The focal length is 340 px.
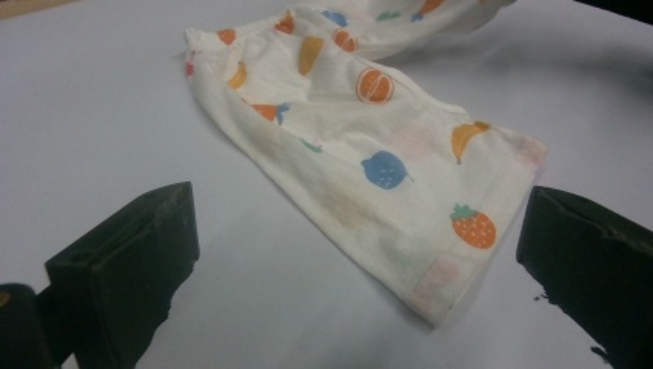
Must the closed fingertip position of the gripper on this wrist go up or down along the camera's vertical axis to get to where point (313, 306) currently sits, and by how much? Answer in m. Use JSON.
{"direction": "down", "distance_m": 0.047}

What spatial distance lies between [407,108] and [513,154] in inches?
3.10

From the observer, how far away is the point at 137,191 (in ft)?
0.594

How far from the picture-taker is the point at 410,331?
145 mm

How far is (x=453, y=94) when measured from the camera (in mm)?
271

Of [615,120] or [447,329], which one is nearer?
[447,329]

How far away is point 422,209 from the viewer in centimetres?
18.9

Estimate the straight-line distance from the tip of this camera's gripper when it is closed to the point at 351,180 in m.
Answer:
0.086

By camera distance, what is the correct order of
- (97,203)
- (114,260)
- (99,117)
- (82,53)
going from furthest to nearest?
(82,53)
(99,117)
(97,203)
(114,260)

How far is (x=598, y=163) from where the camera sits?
232 millimetres

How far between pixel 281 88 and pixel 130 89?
0.354 feet

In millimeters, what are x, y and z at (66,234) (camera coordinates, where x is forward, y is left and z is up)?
(161, 126, -24)

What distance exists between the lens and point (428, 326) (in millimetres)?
147

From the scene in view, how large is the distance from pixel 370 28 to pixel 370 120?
0.134 meters

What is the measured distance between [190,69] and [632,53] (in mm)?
445

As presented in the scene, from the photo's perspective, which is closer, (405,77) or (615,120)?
(405,77)

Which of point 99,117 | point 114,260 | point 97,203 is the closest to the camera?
point 114,260

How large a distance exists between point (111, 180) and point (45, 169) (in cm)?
3.9

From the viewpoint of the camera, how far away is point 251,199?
18.4 centimetres

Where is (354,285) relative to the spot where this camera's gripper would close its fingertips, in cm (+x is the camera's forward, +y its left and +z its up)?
(4.4, -0.4, -4.0)

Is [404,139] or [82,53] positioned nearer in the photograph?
[404,139]

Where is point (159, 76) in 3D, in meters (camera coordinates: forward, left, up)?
(0.253, 0.127, 0.083)

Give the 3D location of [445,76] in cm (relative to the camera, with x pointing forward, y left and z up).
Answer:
(28.9, -10.3, 9.5)

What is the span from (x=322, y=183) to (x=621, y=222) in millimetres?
143

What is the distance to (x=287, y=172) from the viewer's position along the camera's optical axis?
19.9 centimetres

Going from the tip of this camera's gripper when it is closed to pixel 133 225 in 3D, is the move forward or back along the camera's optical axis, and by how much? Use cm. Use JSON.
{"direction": "back", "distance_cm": 4.7}

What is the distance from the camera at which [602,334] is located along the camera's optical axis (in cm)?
6.6
